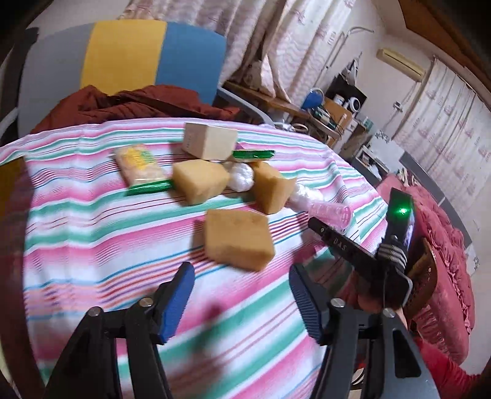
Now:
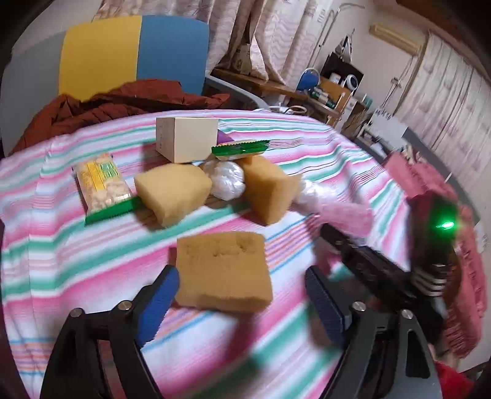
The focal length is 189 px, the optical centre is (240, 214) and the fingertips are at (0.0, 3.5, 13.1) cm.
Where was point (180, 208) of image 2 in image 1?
[207, 191]
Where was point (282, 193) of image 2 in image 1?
[281, 190]
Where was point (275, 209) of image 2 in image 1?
[275, 203]
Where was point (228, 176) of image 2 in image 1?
[242, 174]
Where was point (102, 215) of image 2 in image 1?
[139, 190]
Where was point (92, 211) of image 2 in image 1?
[134, 185]
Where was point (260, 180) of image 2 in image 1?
[266, 179]
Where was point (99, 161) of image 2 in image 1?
[137, 148]
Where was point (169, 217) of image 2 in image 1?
[198, 197]
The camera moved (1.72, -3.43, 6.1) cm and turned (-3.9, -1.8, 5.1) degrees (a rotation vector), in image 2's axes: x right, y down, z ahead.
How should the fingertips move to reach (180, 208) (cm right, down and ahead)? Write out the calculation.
Same point in image 1: (207, 191)
Lens distortion: small
Without the rotation = (207, 191) rotated by (3.9, 1.8, -5.1) degrees = (210, 181)
Disparity in x = 210 − 180 = 30 px
Pixels from centre = 210 − 240 = -30 px
Depth = (focal length × move right − pixels from centre × move ahead) / disparity = (189 × 1.72 − (-30) × 6.1) / 30 = (325.08 − (-183)) / 30 = 508.08 / 30 = 16.9 cm
Right of the camera ≈ -5.6 cm
Down from the camera ≈ -0.6 cm
From the fingertips = (right, down, depth) − fingertips = (-5.6, -0.6, 16.9) − (0.0, 3.5, 13.1) = (-5.6, -4.1, 3.8) cm
Between the fingers? no
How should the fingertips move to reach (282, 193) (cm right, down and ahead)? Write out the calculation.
Same point in image 1: (281, 190)
Lens distortion: small
Without the rotation = (281, 190) rotated by (3.9, 1.8, -5.1) degrees = (285, 173)
Disparity in y = 173 − 193 = -20 px
Pixels from centre = 173 − 214 = -41 px
Depth = (focal length × move down − pixels from centre × move ahead) / disparity = (189 × (-3.43) − (-41) × 6.1) / (-20) = (-648.27 − (-250.1)) / (-20) = -398.17 / (-20) = 19.9 cm
Right of the camera = (x − centre x) × depth / focal length = (282 − 240) × 19.9 / 189 = 4.4 cm
Down from the camera = (y − centre y) × depth / focal length = (193 − 214) × 19.9 / 189 = -2.2 cm
From the fingertips = (right, down, depth) − fingertips = (4.4, -2.2, 19.9) − (0.0, 3.5, 13.1) = (4.4, -5.7, 6.8) cm
Between the fingers? no
